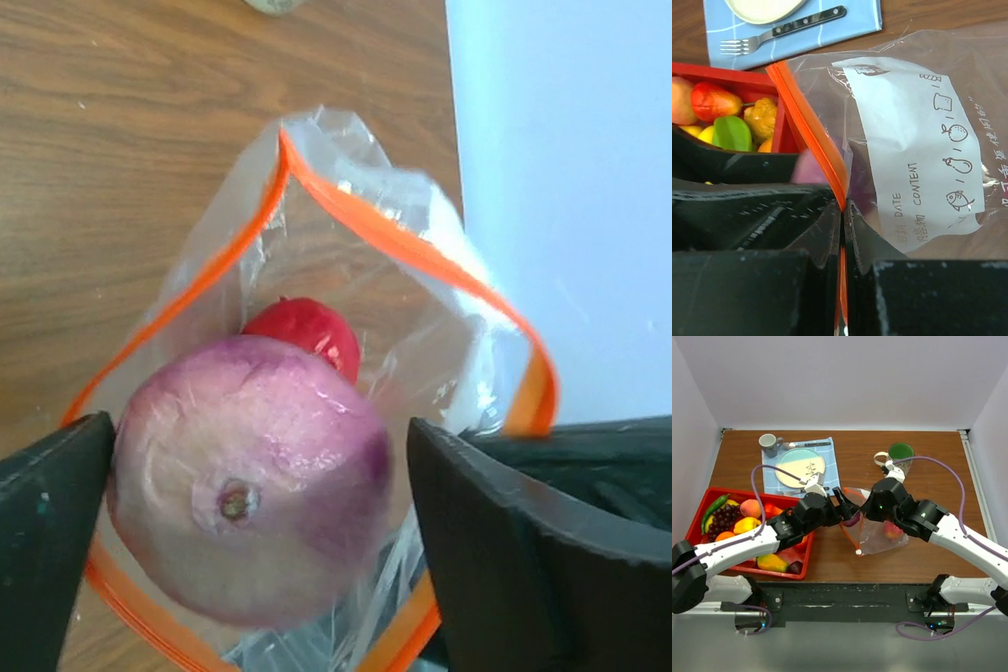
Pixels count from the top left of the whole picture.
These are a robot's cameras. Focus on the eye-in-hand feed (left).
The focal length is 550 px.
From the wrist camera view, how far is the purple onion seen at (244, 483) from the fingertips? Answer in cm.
2.6 centimetres.
